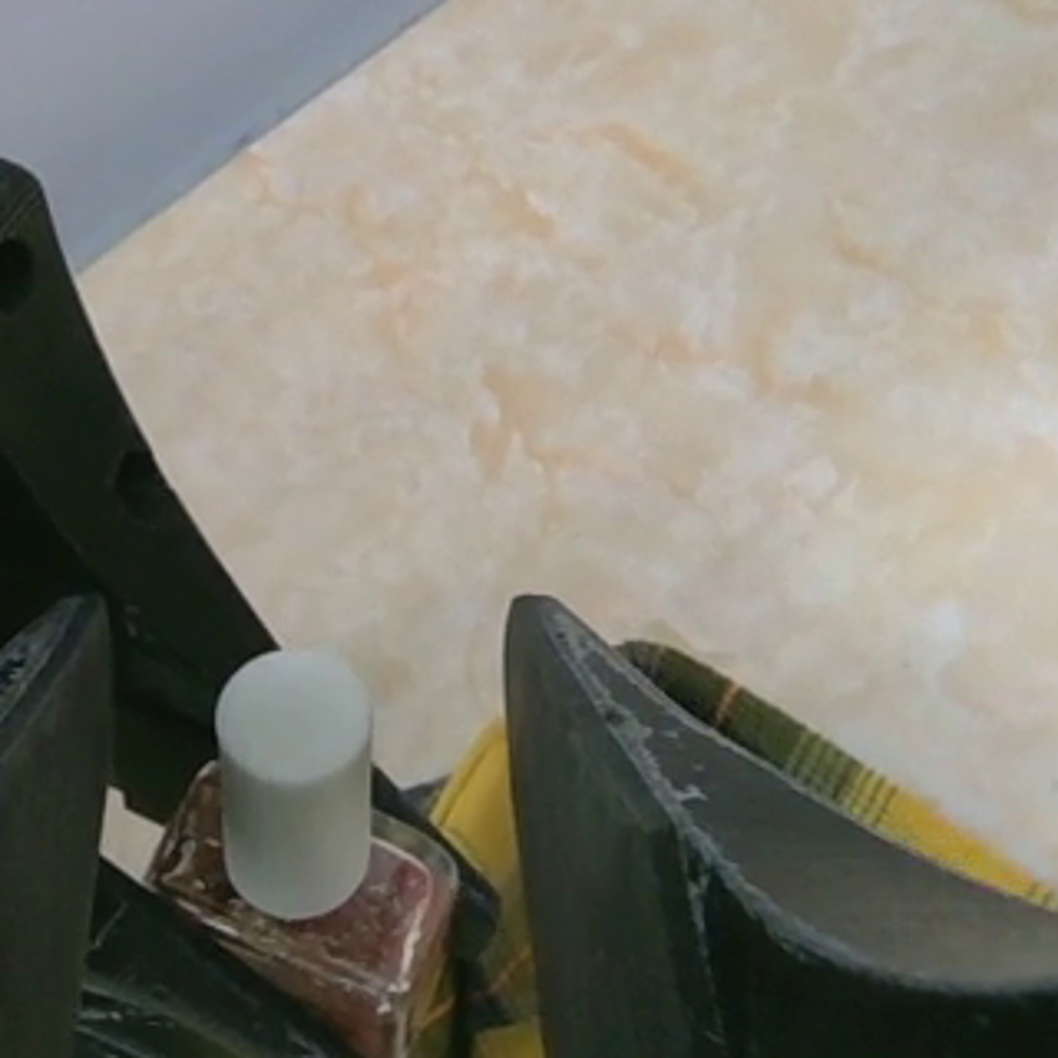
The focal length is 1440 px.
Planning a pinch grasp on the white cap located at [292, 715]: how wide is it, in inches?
0.6 in

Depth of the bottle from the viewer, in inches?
5.9 in

